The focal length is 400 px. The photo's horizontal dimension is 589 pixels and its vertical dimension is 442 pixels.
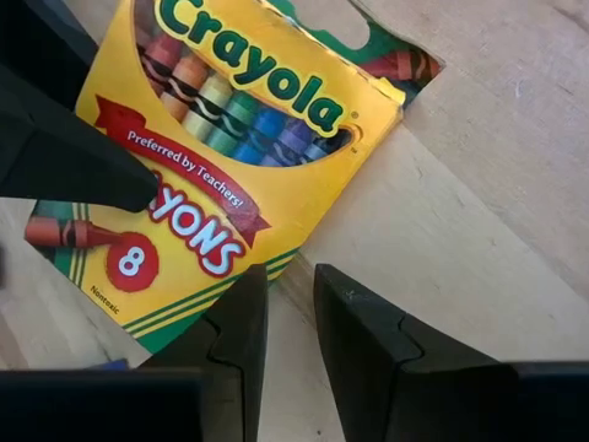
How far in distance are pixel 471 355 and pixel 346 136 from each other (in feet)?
0.194

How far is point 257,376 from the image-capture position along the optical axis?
75 mm

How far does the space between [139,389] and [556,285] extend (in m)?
0.099

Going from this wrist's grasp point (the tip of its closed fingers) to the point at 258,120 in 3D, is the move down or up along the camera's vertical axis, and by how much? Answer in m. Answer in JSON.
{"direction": "up", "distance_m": 0.044}

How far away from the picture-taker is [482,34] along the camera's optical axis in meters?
0.106

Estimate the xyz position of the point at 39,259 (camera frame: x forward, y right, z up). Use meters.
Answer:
(0.140, -0.095, -0.014)

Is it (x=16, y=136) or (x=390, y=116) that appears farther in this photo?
(x=390, y=116)

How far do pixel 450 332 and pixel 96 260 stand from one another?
0.102 meters

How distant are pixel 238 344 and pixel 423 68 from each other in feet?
0.286

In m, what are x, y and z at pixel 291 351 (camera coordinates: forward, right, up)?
(0.114, -0.001, -0.037)

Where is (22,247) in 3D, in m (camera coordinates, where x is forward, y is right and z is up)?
(0.143, -0.103, -0.010)

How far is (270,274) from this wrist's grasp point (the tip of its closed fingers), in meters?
0.008

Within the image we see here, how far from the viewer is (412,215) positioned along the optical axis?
0.353 feet

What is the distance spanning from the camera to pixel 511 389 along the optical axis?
4.0cm

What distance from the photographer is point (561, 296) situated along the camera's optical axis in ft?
0.322

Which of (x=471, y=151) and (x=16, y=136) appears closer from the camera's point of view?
(x=16, y=136)

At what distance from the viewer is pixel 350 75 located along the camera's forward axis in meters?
0.103

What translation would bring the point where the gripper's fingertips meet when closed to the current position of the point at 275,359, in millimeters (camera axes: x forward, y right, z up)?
(5, -6, -22)

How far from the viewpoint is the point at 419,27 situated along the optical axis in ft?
0.362

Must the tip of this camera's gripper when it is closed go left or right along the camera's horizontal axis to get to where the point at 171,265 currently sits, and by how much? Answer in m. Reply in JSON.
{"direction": "left", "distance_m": 0.037}

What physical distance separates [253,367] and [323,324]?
36 mm

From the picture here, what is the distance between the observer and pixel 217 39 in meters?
0.106

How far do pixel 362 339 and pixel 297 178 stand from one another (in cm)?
4.7

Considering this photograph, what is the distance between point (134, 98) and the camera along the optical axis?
108 millimetres

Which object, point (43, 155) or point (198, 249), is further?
point (198, 249)
